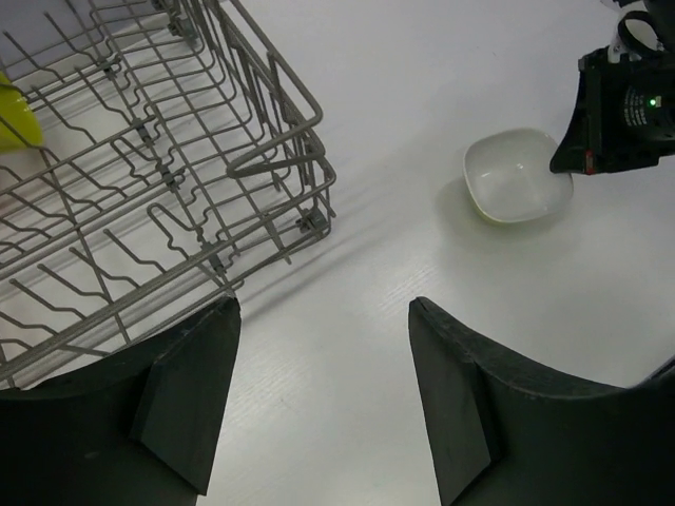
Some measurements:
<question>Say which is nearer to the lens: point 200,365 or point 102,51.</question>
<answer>Point 200,365, it seems.</answer>
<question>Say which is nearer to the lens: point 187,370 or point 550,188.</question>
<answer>Point 187,370, it seems.</answer>
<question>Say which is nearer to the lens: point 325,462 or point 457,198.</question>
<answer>Point 325,462, it seems.</answer>
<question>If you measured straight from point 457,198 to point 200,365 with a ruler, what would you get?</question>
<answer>Close to 16.8 inches.</answer>
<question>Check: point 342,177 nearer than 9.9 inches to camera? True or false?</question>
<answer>False.</answer>
